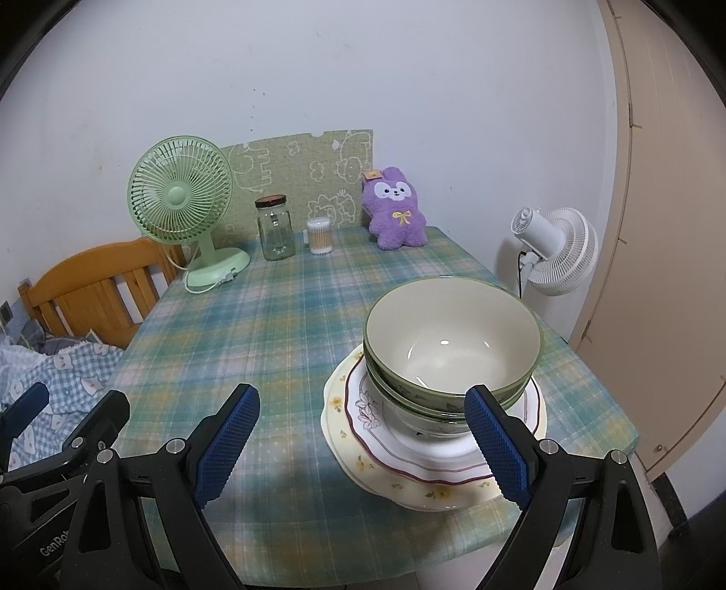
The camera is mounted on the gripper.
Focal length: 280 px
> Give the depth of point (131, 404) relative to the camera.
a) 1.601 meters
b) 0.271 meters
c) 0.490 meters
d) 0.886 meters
b
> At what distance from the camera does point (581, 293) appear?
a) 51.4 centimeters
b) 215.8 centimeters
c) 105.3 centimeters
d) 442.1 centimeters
c
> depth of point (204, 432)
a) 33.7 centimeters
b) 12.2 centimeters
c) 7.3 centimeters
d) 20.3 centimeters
c
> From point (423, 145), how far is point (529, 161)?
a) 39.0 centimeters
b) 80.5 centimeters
a
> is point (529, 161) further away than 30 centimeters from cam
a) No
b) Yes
b
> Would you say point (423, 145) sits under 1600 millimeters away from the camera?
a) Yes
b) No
a
